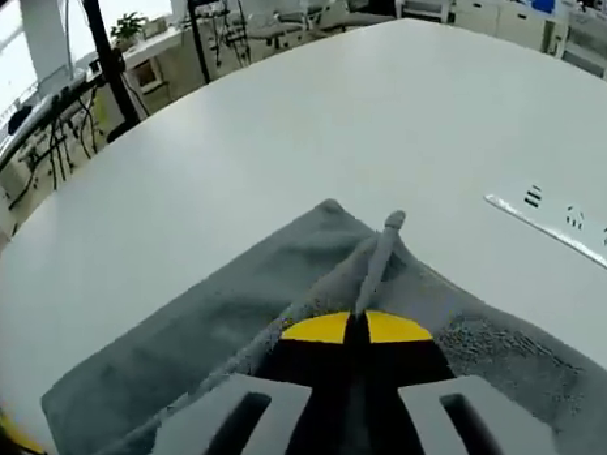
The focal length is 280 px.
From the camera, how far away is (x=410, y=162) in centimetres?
20.7

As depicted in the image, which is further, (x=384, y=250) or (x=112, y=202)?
(x=112, y=202)

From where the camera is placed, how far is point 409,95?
278mm

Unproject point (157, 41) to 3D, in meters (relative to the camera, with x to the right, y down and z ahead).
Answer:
(-1.052, -1.169, 1.349)

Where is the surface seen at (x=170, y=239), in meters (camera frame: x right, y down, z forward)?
(-0.106, 0.012, 0.203)

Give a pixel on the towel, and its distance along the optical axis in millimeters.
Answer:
[217, 329], 150 millimeters

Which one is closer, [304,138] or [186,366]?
[186,366]

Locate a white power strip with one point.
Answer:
(595, 257)

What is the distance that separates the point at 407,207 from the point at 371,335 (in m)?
0.111

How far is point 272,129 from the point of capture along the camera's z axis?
27.3 centimetres

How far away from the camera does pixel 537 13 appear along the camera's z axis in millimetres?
1053

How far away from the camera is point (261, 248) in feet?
0.594

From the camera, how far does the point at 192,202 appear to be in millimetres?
224

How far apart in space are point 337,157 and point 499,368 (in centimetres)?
19.6

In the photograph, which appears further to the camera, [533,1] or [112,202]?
[533,1]

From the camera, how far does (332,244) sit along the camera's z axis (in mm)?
169

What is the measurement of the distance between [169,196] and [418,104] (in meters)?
0.274

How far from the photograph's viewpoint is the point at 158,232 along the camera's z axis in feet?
0.686

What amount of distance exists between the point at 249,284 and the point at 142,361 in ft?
0.305
